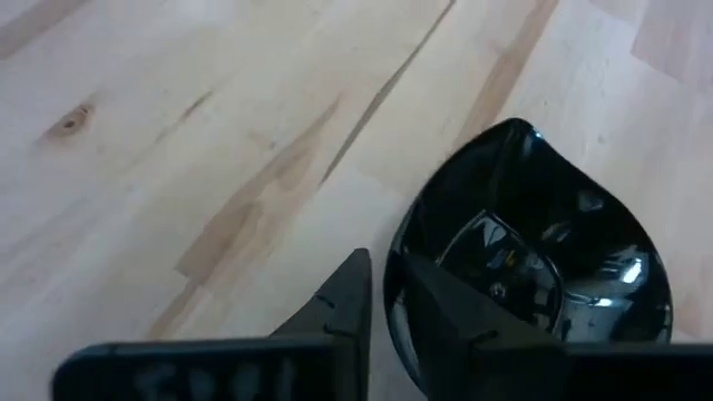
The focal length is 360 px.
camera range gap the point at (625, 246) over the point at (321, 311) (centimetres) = 4.4
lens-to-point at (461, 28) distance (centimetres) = 16.8
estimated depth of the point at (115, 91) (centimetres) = 13.0
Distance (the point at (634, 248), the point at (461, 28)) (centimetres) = 11.8
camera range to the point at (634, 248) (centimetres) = 11.1
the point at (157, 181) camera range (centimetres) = 12.1
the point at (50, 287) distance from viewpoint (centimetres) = 10.6
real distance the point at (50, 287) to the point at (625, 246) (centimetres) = 17.5
